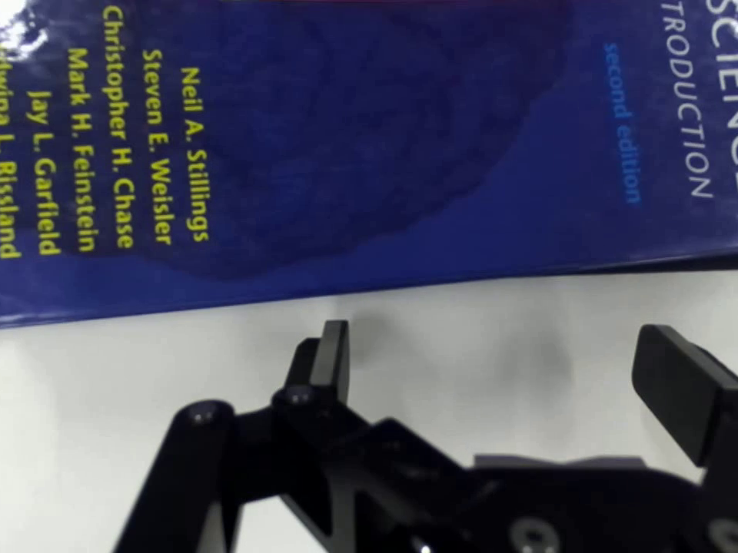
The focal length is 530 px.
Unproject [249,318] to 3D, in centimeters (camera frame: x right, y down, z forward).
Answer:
(-3.6, 1.3, 16.1)

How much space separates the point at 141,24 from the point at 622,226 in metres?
0.13

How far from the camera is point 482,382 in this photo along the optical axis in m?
0.17

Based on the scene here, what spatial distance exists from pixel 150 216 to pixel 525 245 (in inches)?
3.57

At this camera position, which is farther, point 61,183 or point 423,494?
point 61,183

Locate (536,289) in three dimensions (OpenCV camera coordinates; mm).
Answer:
(55, 4, 171)

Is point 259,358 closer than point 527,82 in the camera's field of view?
No

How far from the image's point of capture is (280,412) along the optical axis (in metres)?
0.11

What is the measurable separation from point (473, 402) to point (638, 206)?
0.247ft

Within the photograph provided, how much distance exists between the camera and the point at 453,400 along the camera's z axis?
164mm

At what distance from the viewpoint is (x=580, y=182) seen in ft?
0.43

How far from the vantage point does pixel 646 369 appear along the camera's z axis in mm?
148

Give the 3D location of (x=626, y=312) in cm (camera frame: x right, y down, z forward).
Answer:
(8.6, 1.2, 17.3)

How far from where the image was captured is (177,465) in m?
0.09

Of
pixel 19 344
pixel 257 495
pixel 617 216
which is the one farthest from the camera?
pixel 19 344

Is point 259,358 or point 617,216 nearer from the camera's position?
point 617,216

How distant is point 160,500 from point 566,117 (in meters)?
0.12

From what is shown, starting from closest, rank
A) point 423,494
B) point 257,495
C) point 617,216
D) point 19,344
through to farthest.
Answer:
point 423,494, point 257,495, point 617,216, point 19,344

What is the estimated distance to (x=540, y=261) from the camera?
130 mm

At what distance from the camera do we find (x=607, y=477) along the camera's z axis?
8.5cm

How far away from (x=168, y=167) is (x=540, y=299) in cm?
11.8

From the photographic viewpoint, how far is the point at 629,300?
17.4 centimetres

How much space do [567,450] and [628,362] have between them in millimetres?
36
